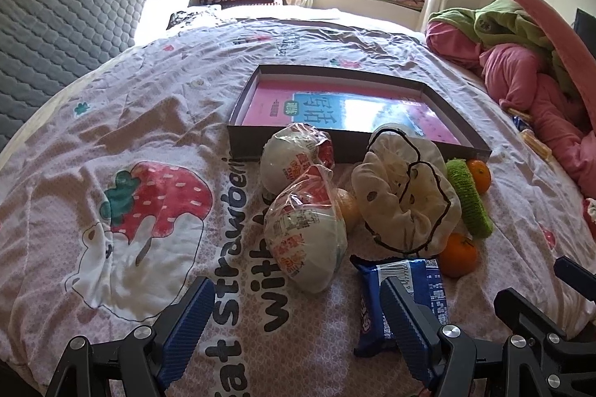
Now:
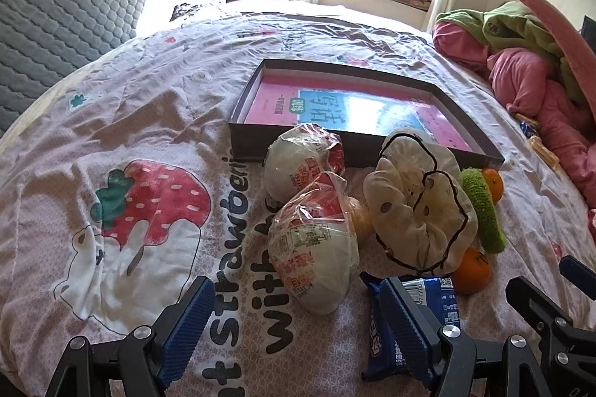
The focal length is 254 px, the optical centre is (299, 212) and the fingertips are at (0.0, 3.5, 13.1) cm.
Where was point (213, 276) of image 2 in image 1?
[215, 262]
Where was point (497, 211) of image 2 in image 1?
[484, 199]
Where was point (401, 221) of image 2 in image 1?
[387, 208]
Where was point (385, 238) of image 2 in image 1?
[373, 225]
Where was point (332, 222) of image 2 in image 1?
[320, 207]
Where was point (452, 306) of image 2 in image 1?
[438, 285]
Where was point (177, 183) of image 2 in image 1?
[181, 181]
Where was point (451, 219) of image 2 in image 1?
[435, 206]
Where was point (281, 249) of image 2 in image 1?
[275, 233]
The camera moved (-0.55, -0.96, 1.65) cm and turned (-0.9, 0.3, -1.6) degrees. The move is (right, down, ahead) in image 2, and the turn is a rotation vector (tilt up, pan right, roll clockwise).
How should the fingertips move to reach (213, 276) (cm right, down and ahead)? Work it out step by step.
In image 1: (215, 262)
Lens distortion: small
Corrected for the turn = (215, 262) rotated by (0.9, -0.3, 1.6) degrees = (212, 256)
Disparity in y = 256 − 276 = -20 px
Pixels from centre = 256 − 212 = 44 px
Depth = (focal length × move down − pixels from centre × move ahead) / disparity = (254 × (-0.96) − 44 × 1.65) / (-20) = (-243.84 − 72.6) / (-20) = -316.44 / (-20) = 15.8 cm
Right of the camera ≈ -5.7 cm
Down from the camera ≈ 4.3 cm
From the fingertips = (right, down, depth) − fingertips = (-5.7, 4.3, 15.8) − (0.0, 3.5, 13.1) = (-5.7, 0.8, 2.7) cm
Between the fingers? no
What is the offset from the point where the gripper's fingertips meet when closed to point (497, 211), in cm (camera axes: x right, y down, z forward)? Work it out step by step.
In image 1: (484, 199)
Lens distortion: too large to triangulate
Depth by eye ≈ 21.4 cm
Right of the camera ≈ 21.5 cm
Down from the camera ≈ -0.1 cm
From the fingertips = (right, down, depth) − fingertips = (21.5, -0.1, 21.4) − (0.0, 3.5, 13.1) = (21.5, -3.6, 8.3) cm
Between the fingers? no
